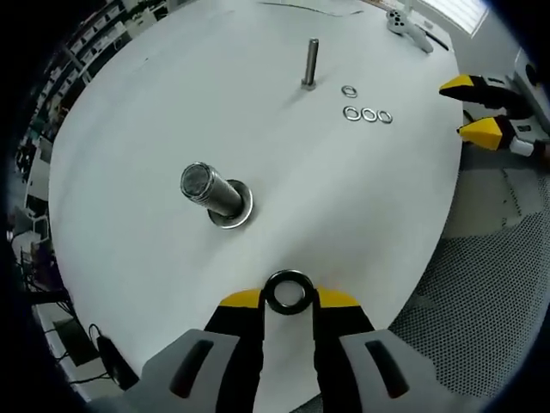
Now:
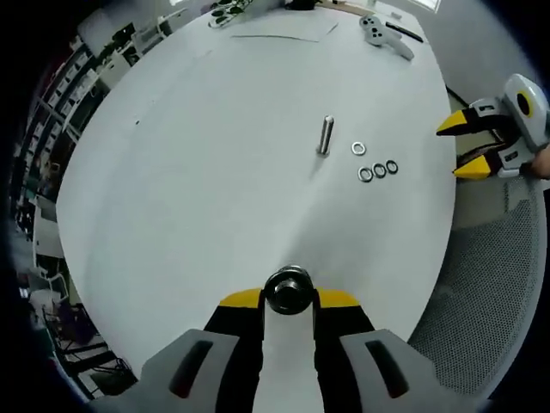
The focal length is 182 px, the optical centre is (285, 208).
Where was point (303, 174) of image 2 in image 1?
[282, 99]
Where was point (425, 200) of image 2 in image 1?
[422, 161]
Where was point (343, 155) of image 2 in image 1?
[331, 92]
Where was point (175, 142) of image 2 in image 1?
[174, 72]
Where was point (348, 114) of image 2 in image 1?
[346, 66]
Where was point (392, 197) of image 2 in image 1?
[381, 143]
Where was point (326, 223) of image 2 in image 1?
[295, 146]
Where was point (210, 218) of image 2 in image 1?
[176, 130]
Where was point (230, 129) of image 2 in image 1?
[226, 62]
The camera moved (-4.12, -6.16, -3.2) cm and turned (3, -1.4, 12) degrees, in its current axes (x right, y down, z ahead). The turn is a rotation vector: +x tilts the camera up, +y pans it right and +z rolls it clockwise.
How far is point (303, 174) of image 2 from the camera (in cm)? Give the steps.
In image 1: (282, 99)
Lens distortion: too large to triangulate
Estimated depth ≈ 19.9 cm
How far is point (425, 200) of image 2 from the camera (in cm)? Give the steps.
In image 1: (422, 161)
Lens distortion: too large to triangulate
Estimated depth ≈ 18.1 cm
